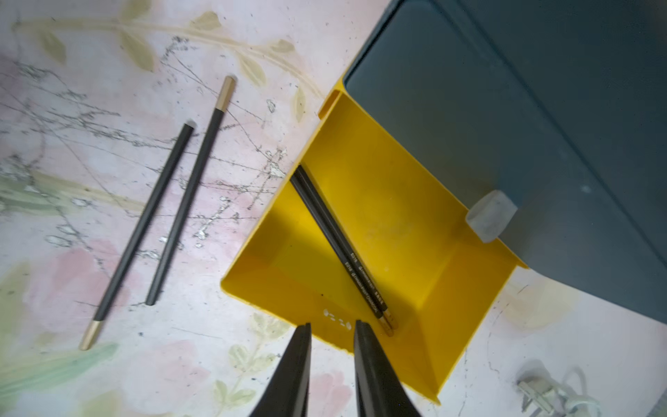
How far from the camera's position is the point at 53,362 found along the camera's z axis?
0.582ft

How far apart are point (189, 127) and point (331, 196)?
0.122 meters

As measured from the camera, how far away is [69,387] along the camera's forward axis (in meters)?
0.181

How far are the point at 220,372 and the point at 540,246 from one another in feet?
0.841

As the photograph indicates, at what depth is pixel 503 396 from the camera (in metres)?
0.288

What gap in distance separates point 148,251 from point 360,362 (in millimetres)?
187

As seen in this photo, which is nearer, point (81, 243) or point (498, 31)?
point (498, 31)

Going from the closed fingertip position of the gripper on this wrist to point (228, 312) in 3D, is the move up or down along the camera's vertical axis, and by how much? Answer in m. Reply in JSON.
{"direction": "down", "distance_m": 0.038}

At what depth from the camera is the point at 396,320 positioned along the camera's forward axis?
236 millimetres

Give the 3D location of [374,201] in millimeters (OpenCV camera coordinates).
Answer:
(41, -3, 216)

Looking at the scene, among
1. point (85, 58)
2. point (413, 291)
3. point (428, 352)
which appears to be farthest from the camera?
point (413, 291)

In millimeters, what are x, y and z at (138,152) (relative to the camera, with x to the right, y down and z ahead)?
(-145, -36, 176)

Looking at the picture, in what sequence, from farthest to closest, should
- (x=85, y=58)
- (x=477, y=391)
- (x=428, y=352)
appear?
(x=477, y=391) → (x=428, y=352) → (x=85, y=58)

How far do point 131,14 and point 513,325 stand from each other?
462 mm

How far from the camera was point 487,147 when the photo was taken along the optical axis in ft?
0.299

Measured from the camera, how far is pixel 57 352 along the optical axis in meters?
0.177

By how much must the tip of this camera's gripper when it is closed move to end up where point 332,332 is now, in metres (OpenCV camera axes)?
(0.001, 0.034, 0.070)

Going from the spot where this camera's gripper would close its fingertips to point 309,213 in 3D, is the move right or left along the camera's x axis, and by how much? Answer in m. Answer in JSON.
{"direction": "left", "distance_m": 0.019}

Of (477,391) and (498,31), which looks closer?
(498,31)

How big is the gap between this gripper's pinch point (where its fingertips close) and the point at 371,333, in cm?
1.9

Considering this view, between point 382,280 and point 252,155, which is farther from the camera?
point 382,280

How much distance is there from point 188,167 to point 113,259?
0.284 ft

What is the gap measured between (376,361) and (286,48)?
0.210m

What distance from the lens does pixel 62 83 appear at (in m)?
0.162

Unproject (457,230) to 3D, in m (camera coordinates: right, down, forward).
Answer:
(0.130, 0.026, 0.239)

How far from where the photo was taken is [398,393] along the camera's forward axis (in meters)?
0.061

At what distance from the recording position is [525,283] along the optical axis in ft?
0.910
